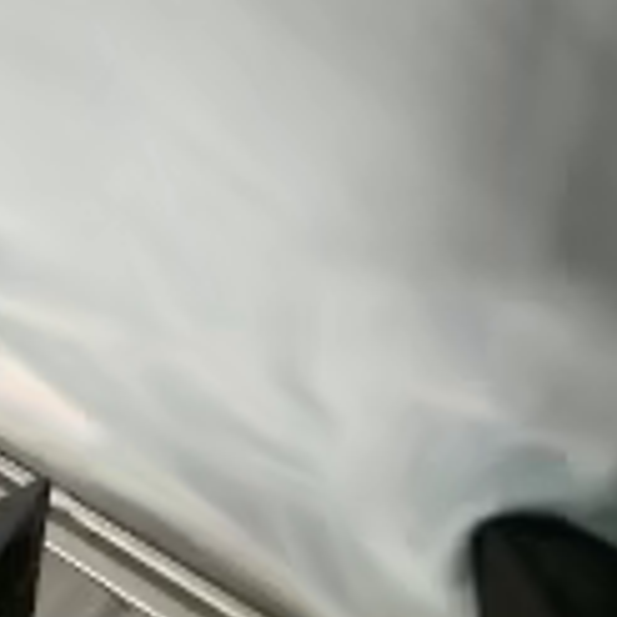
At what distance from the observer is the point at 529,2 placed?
0.110 m

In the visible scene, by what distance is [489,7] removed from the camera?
0.113 meters

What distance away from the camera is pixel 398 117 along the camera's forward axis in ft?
0.433

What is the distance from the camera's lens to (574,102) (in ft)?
0.379

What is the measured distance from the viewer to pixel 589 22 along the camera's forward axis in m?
0.107
